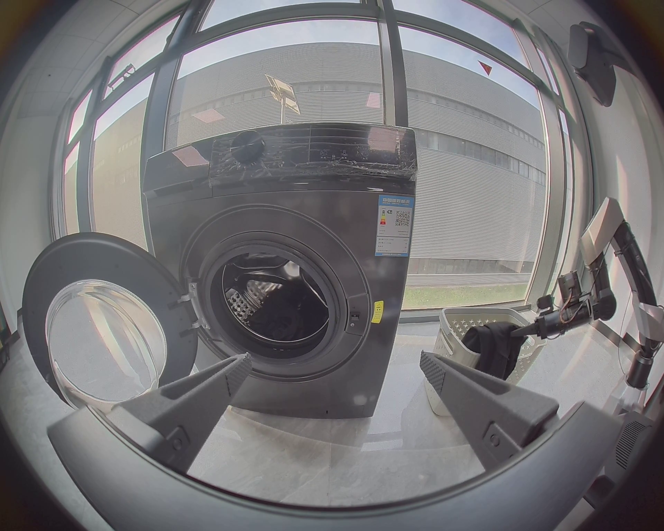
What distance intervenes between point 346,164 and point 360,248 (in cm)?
14.7

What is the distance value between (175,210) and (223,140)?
0.583ft

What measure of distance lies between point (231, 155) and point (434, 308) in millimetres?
1302

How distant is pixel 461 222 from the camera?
910 mm

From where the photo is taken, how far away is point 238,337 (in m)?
0.43

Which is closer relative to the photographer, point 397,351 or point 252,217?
point 252,217

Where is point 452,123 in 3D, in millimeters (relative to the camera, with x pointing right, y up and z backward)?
(679, 800, -716)

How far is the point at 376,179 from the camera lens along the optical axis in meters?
0.28

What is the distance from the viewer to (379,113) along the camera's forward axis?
76.0cm

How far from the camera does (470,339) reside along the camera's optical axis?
41.0 centimetres

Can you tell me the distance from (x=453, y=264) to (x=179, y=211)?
4.312 feet

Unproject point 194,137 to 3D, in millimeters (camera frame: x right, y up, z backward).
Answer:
(-847, 796, -787)

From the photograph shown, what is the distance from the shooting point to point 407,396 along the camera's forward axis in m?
0.59

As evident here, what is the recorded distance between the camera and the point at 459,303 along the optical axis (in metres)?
1.09

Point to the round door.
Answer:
[104, 310]

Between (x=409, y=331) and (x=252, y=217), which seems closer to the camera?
(x=252, y=217)

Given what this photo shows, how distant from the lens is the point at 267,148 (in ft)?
0.86

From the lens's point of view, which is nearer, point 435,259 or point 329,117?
point 329,117
